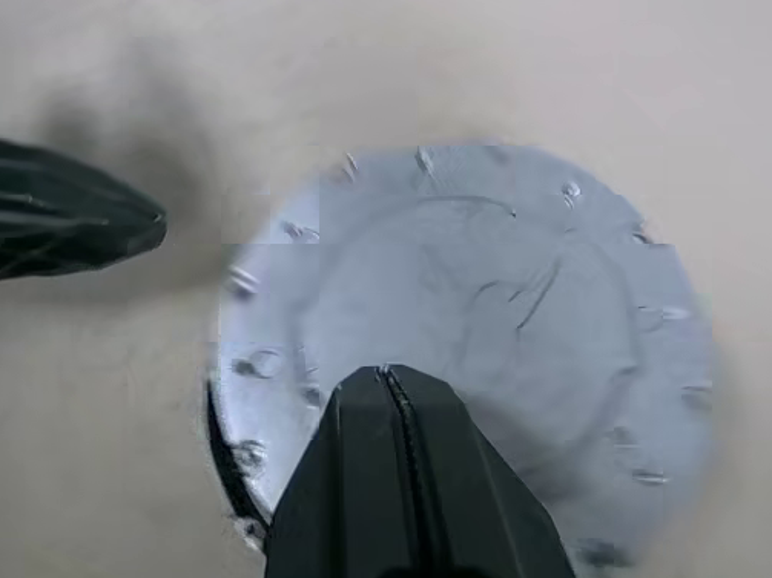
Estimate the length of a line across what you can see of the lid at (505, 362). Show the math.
Actual size: about 8.6 cm
Endpoints: (219, 324), (712, 390)
Apparent size = sqrt((712 - 219)^2 + (390 - 324)^2) = 497 px
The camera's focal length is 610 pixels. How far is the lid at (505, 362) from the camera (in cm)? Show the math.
Depth = focal length * actual size / apparent size = 610 * 8.6 / 497 = 10.6 cm
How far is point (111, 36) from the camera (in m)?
0.220
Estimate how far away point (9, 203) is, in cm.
13.1
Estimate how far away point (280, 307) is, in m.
0.110
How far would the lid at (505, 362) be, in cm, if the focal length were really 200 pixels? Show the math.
Depth = focal length * actual size / apparent size = 200 * 8.6 / 497 = 3.5 cm
